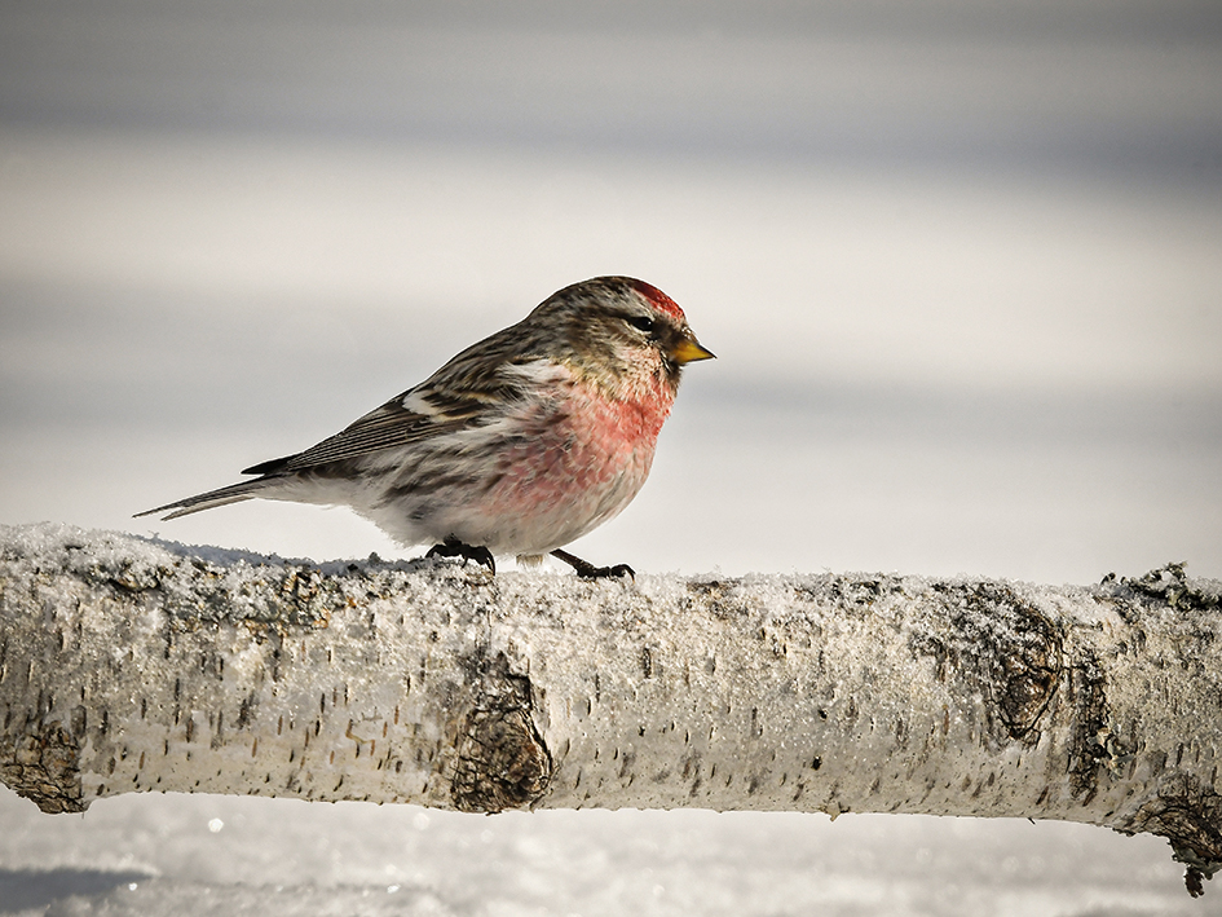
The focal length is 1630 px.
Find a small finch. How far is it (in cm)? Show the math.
Location: (507, 432)
Edges: (139, 514), (705, 351)
Size in the image = √((705 − 139)² + (514 − 351)²) = 589 px
Actual size ≈ 12.4 cm
Depth = focal length × actual size ÷ size in the image = 1630 × 12.4 ÷ 589 = 34.3 cm
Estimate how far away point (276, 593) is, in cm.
27.9
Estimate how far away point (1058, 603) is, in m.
0.30
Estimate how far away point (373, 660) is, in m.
0.28
